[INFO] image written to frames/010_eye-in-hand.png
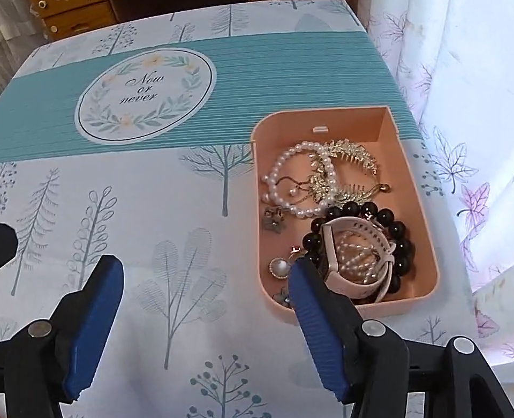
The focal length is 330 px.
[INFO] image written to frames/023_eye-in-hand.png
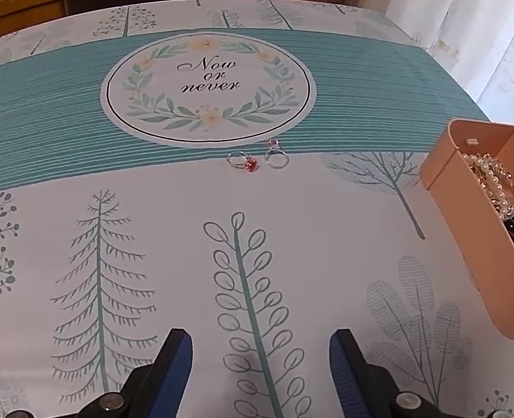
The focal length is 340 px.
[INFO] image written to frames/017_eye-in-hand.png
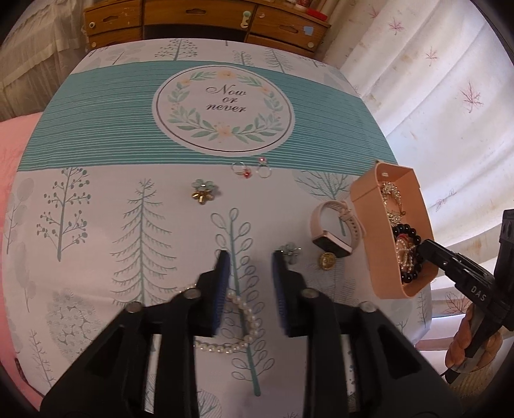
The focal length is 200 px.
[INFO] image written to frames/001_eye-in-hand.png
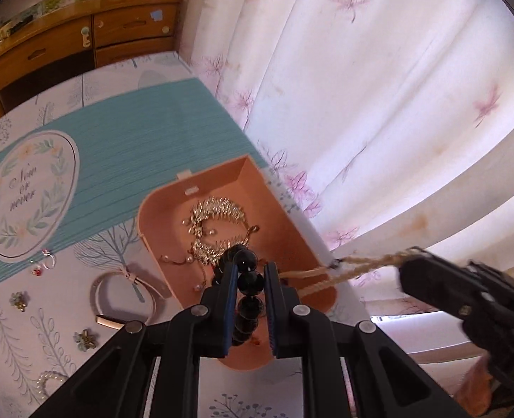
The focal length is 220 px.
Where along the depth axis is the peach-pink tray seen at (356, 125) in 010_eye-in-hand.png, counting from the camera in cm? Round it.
Roughly 31 cm
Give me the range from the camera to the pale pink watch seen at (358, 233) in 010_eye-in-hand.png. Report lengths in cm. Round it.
Roughly 27 cm
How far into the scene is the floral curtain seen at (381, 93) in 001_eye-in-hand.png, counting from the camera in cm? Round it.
Roughly 24 cm
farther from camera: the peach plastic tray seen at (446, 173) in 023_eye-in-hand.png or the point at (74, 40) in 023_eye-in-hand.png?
The point at (74, 40) in 023_eye-in-hand.png
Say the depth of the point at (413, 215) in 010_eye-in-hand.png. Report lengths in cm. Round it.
Roughly 24 cm
